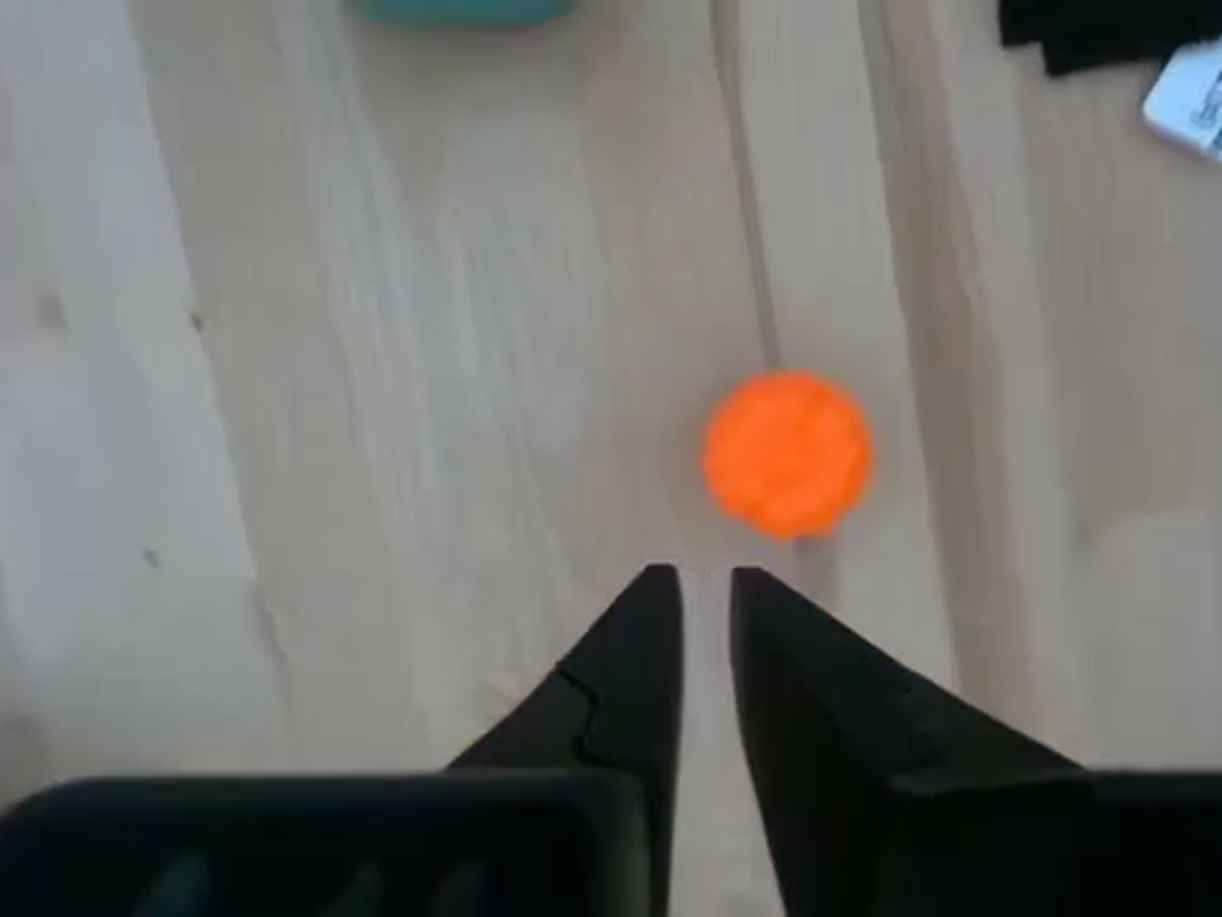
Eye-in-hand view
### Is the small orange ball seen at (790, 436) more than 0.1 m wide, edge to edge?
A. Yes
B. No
B

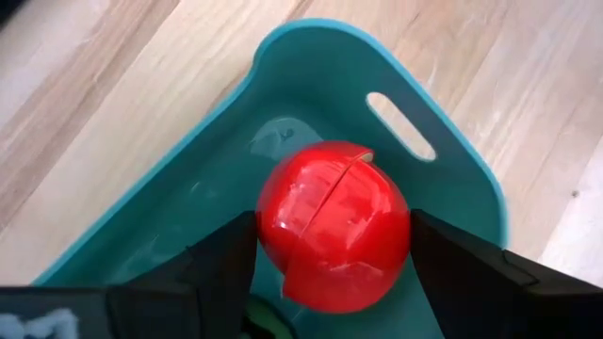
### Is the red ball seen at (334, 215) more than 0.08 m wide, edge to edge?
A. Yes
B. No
B

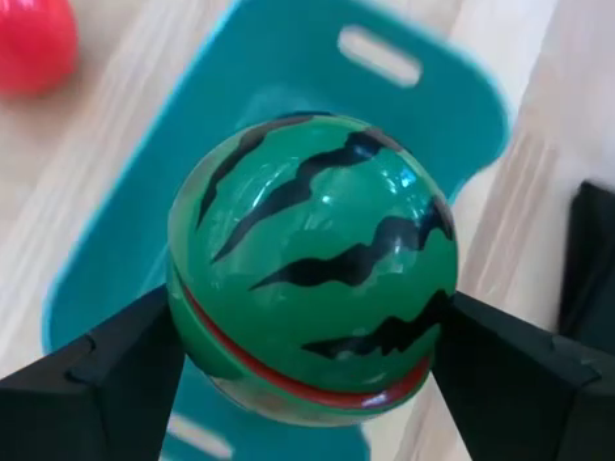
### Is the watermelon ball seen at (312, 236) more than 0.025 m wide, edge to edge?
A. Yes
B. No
A

